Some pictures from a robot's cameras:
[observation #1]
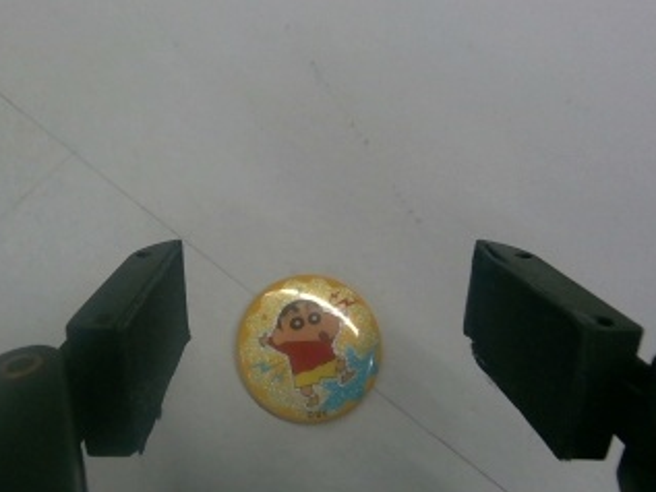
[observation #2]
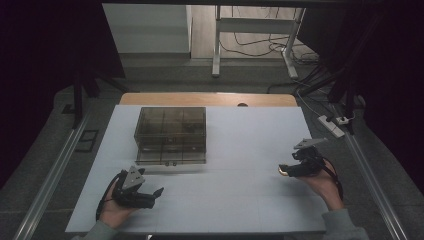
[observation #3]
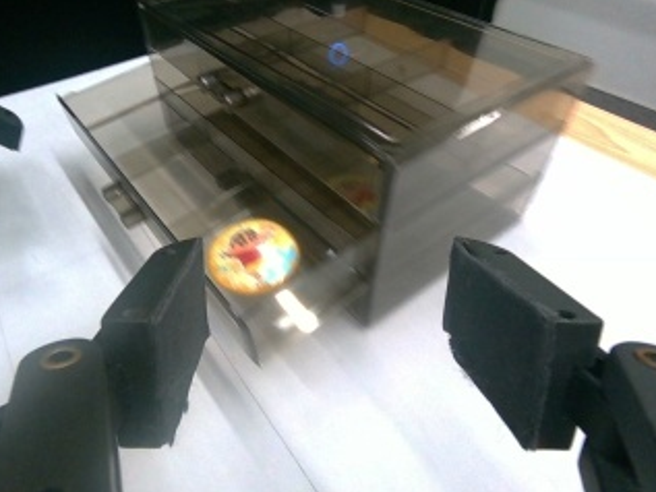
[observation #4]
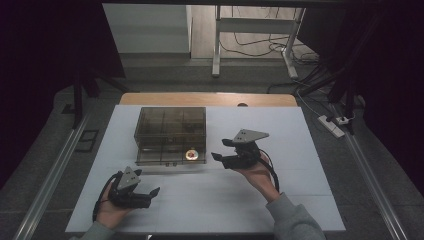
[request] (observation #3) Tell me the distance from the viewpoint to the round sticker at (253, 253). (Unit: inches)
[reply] 8.2
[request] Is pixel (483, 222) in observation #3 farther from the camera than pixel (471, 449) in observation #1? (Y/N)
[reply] Y
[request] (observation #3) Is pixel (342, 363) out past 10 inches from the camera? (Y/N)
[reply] N
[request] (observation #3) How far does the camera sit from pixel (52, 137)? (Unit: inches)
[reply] 13.6
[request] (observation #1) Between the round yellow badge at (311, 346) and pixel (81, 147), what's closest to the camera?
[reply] round yellow badge at (311, 346)
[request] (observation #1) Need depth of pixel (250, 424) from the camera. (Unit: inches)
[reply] 5.3
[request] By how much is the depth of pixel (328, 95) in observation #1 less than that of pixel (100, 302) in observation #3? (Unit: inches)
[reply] 2.6
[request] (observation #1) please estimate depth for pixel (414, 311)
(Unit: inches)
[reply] 6.0
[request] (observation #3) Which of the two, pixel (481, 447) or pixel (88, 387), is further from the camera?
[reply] pixel (481, 447)
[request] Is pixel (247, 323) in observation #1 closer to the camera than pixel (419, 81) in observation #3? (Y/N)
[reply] Y
